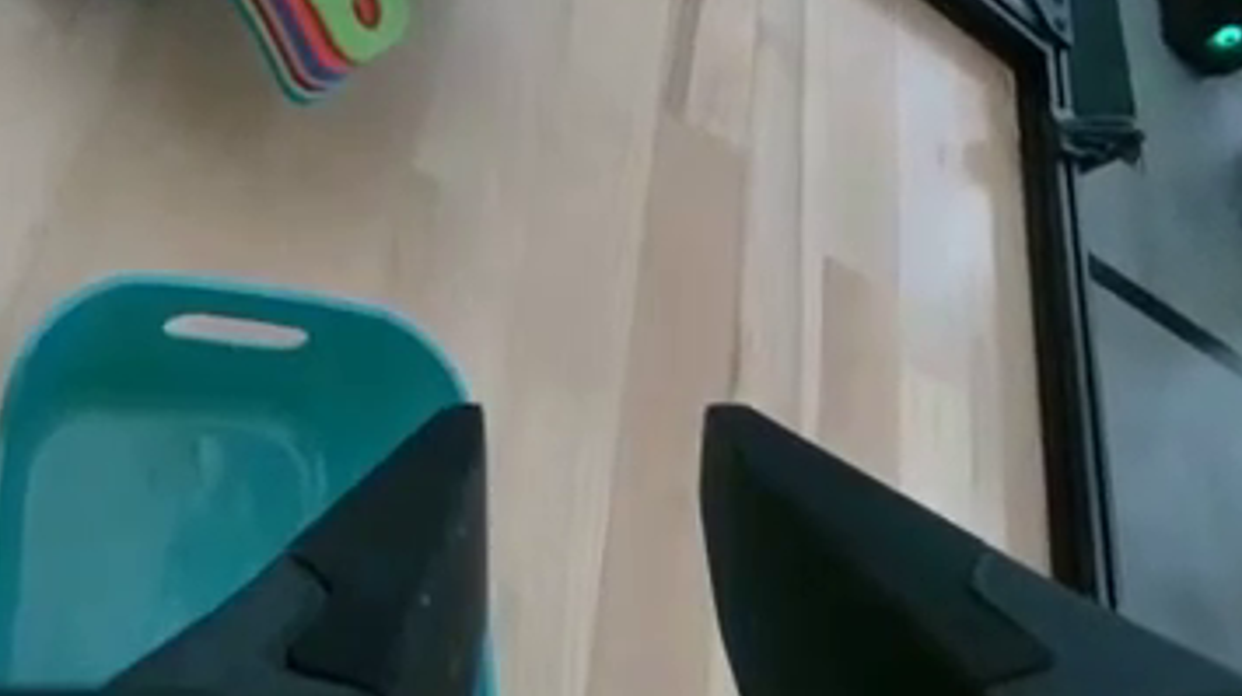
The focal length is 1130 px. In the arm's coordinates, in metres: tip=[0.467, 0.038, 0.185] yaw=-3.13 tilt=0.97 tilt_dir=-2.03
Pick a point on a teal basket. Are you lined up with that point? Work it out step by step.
Teal basket: pixel (208, 400)
Where the gripper would land if lowered vertically: (76, 682)
Gap right in the picture: about 0.020 m
Gap up in the picture: about 0.070 m
Picture right, in the arm's axes = (cos(yaw), sin(yaw)) = (cos(-3.13), sin(-3.13)) = (-1.000, -0.012)
Picture up, in the arm's axes = (-sin(yaw), cos(yaw)) = (0.012, -1.000)
Move = gap right * picture right + gap up * picture up = 0.020 * (-1.000, -0.012) + 0.070 * (0.012, -1.000) = (-0.019, -0.070) m
Target = tip + move = (0.467, 0.038) + (-0.019, -0.070) = (0.448, -0.032) m
Length of the move = sqrt((-0.019)^2 + (-0.070)^2) = 0.073 m
Lined up (within 0.02 m)? 0.073 >= 0.02, so no
